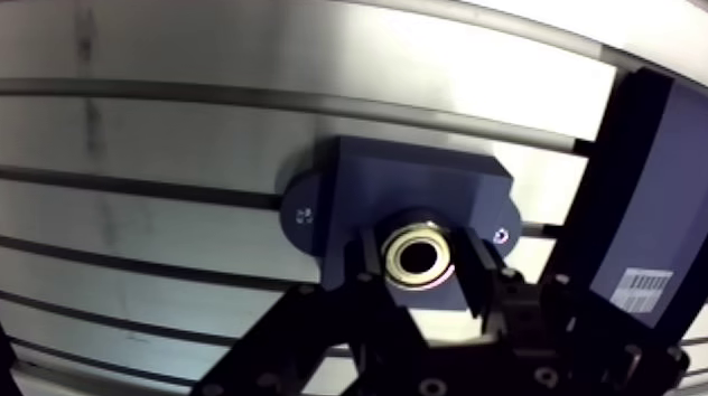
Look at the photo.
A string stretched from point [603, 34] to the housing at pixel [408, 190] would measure 0.12 m.
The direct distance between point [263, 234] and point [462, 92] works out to 0.12 m.
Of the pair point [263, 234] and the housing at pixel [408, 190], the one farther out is point [263, 234].
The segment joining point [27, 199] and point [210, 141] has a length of 0.12 m.
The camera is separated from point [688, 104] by 0.18 m.
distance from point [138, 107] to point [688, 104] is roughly 0.28 m
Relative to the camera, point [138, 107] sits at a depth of 0.18 m.
